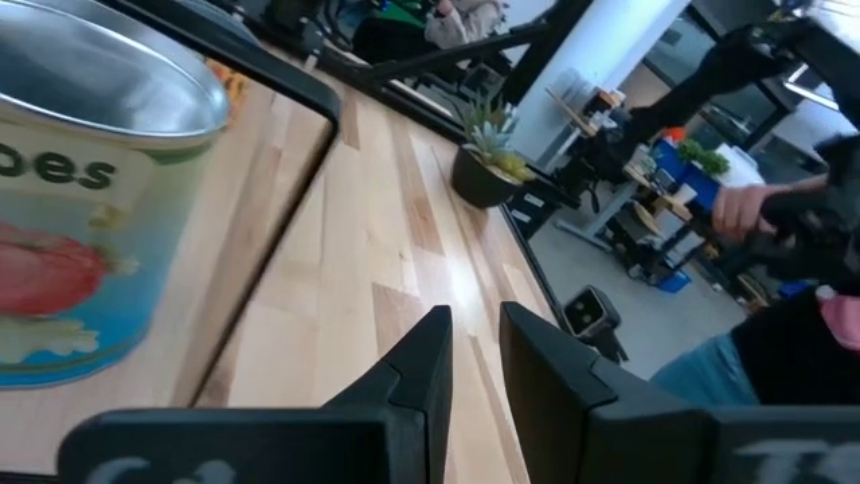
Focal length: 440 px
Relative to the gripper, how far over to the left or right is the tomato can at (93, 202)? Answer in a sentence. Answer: It comes to 0.092m left.
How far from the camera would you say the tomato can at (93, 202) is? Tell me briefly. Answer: Looks like 0.103m.
